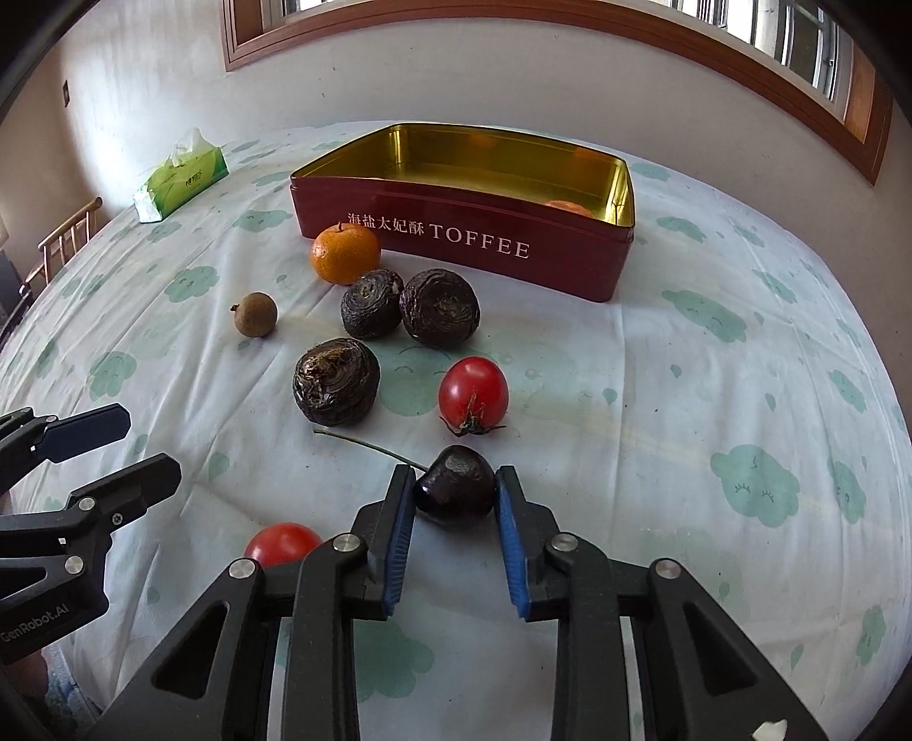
A robot must reject the incorrect claim about distance to the camera. Which does it reject: the mandarin at pixel (345,254) is nearer or the dark cherry at pixel (456,483) is nearer? Format: JSON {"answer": "the mandarin is nearer"}
A caption banner slides in from one edge of the photo. From which edge, top or bottom, must it come to cover the mandarin at pixel (345,254) before the dark cherry at pixel (456,483)? Format: JSON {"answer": "top"}
